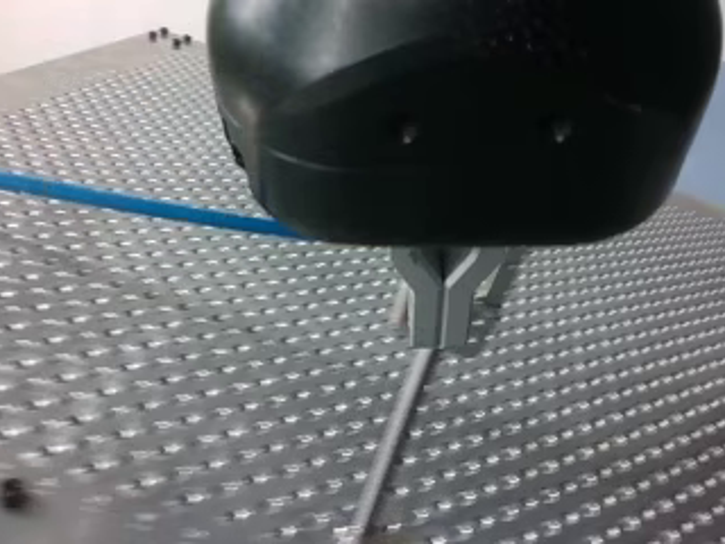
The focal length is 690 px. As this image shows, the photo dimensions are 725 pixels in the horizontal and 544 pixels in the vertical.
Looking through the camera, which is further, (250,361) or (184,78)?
(184,78)

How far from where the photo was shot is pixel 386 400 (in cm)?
35.6

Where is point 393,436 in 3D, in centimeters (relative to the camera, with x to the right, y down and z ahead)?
(1.1, 6.0, 25.0)

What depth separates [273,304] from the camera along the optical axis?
1.341 ft

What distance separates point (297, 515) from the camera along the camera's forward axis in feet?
0.918

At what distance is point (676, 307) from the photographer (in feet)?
1.780

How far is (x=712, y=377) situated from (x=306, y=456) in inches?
11.95

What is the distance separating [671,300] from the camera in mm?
552

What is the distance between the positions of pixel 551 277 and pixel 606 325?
62 mm

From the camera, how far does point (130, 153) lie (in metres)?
0.541

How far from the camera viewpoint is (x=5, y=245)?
39.6 centimetres

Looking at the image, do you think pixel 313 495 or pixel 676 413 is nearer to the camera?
pixel 313 495

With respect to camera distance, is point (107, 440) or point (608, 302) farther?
point (608, 302)

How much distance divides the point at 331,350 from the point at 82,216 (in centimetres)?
18.7

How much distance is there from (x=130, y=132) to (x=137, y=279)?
0.727 feet

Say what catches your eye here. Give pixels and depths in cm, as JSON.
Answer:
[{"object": "post", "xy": [397, 431], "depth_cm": 24.8}]

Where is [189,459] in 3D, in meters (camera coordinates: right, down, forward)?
(-0.073, 0.079, 0.292)

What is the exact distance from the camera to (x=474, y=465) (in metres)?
0.332
